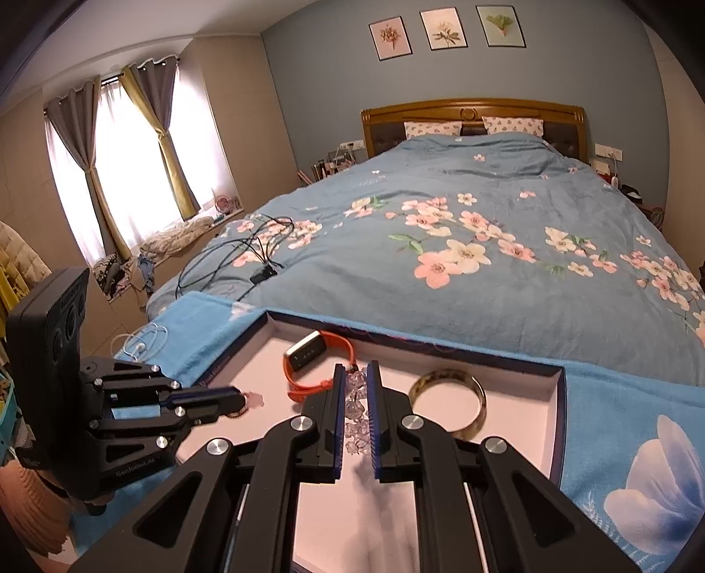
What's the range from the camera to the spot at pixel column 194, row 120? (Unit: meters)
Approximately 1.740 meters.

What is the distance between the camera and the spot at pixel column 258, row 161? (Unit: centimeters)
It's 222.2 centimeters away.

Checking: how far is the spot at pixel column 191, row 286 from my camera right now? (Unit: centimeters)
About 74.5 centimeters from the camera.

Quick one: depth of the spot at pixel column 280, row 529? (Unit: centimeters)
About 3.9 centimeters.

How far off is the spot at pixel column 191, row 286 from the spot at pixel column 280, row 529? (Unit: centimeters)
I'd say 87.0 centimeters.

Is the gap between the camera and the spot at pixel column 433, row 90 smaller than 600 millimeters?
No

